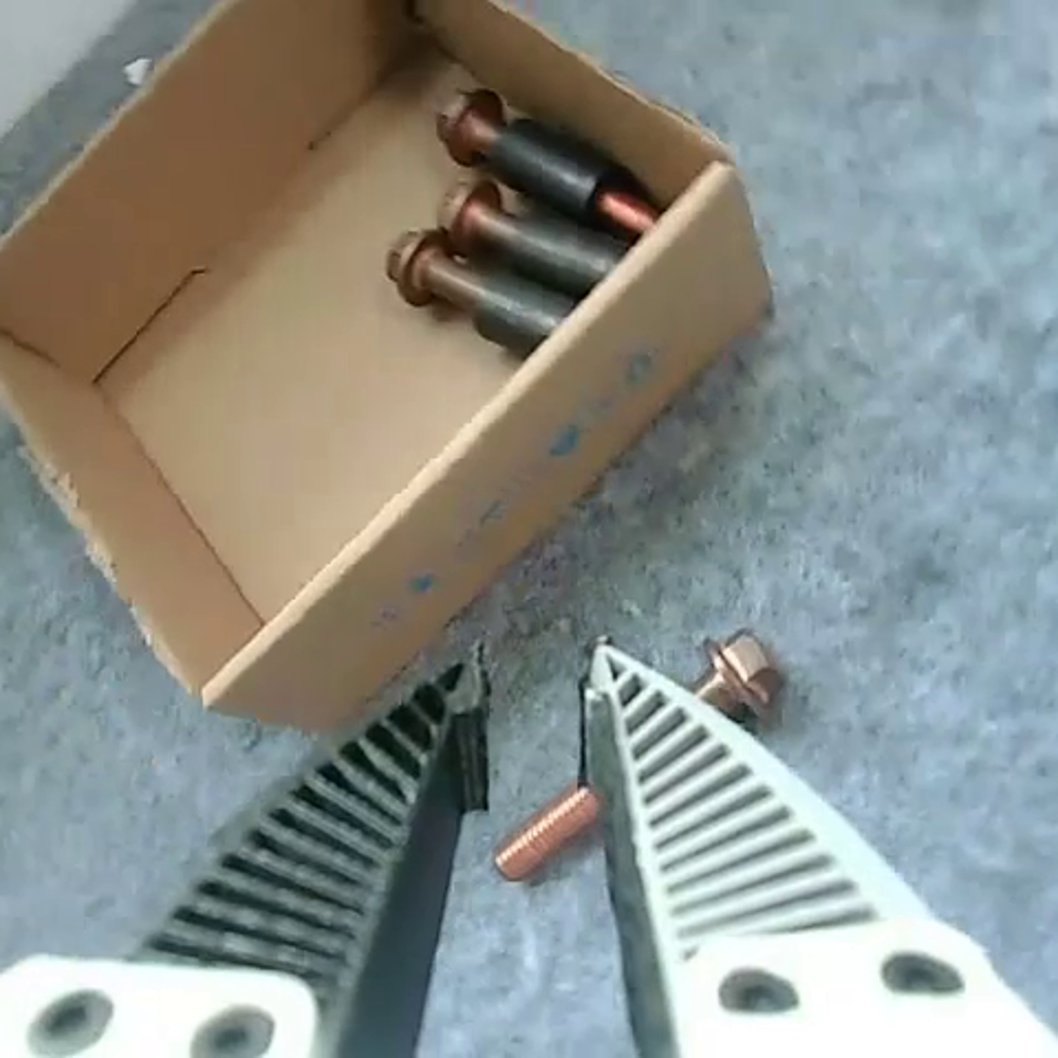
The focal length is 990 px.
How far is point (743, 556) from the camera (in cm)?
22.4
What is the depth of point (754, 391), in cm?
23.5
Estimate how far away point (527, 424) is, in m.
0.21
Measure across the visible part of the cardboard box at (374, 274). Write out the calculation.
Actual span ≈ 15.6 cm
Endpoints: (93, 553), (590, 62)
Span in the image = √((590 - 93)² + (553 - 62)²) = 699 px
